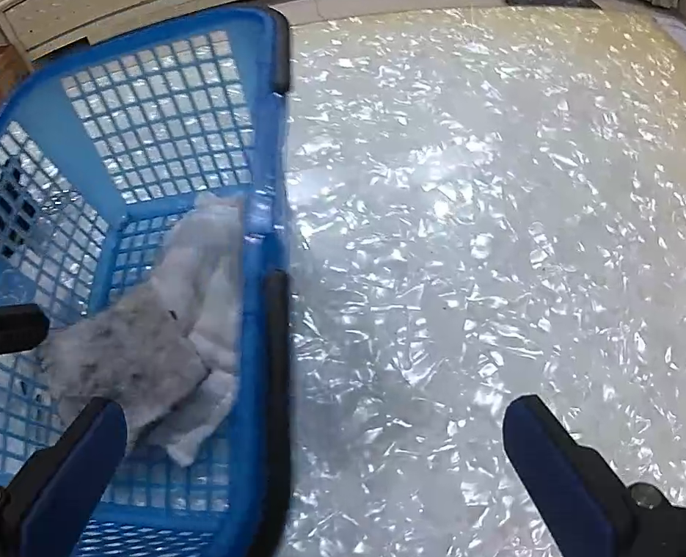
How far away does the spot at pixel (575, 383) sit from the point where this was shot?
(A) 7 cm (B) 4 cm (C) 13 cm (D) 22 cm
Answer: D
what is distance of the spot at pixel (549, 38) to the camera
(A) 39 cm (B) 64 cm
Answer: A
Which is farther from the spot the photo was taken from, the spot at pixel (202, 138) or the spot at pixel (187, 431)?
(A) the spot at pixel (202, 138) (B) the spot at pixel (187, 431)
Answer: A
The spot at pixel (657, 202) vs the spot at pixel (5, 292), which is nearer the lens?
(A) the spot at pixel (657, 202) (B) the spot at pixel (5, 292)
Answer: B
